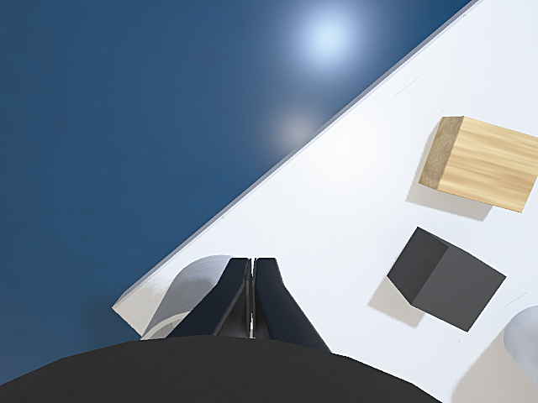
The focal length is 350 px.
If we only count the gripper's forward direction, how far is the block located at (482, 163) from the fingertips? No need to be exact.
Approximately 0.11 meters.
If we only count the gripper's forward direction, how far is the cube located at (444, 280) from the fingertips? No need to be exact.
Approximately 0.09 meters.
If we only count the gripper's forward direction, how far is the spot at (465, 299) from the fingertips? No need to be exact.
Approximately 0.09 meters.
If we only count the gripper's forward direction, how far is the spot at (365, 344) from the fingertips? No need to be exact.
Approximately 0.14 meters.
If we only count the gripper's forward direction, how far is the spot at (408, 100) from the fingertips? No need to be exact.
Approximately 0.14 meters.
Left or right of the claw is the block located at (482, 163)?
Confirmed: right.
